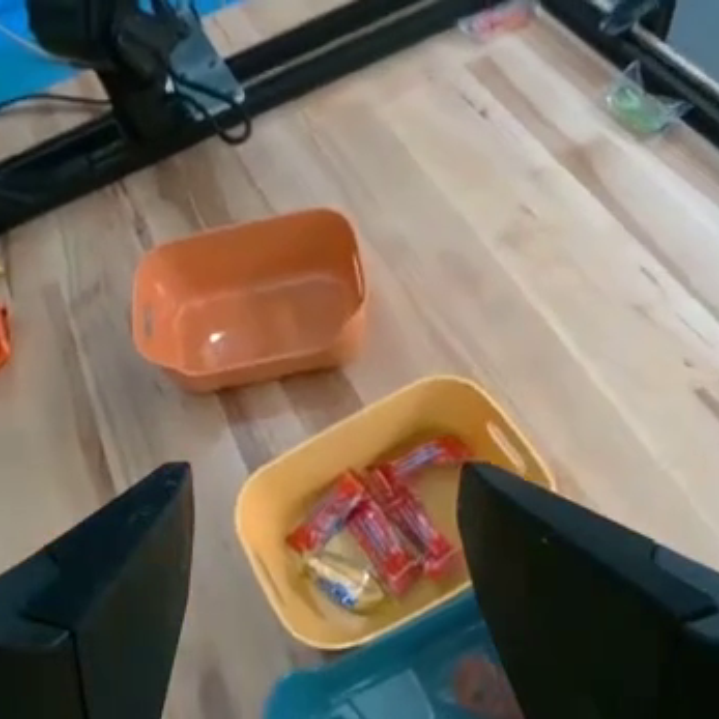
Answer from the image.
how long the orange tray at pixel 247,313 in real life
Approximately 168 millimetres.

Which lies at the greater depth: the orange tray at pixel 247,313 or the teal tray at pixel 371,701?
I think the orange tray.

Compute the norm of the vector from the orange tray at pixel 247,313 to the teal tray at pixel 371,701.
Close to 277 millimetres.

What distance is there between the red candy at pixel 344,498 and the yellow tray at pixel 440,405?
~79 millimetres

